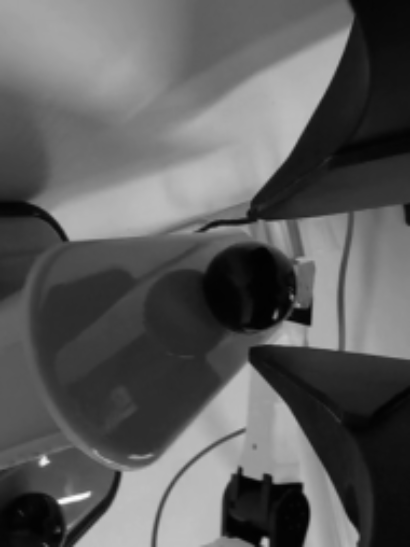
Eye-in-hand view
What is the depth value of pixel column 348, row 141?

7.1 centimeters.

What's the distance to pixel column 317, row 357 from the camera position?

11.9 centimeters.

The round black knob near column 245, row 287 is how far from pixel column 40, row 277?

6.7 centimeters.

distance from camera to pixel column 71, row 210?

32.5 centimeters.

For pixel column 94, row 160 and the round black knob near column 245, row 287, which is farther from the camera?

Pixel column 94, row 160.

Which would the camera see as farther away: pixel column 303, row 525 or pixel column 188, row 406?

Pixel column 303, row 525.

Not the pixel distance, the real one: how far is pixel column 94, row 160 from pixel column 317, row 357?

13.6 centimeters.

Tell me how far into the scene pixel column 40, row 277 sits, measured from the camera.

9.4 centimeters.

